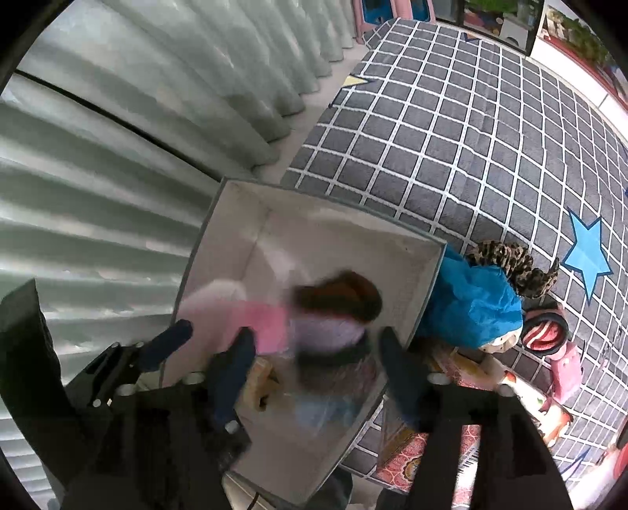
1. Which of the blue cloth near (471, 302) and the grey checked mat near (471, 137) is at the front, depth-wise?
The blue cloth.
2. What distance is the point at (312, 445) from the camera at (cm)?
Roughly 24.2 centimetres.
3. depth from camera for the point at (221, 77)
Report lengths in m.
Roughly 0.527 metres.
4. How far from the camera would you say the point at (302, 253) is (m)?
Roughly 0.280 metres.
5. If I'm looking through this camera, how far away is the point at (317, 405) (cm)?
Roughly 22.5 centimetres.
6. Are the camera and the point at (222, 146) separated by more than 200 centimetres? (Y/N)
N.
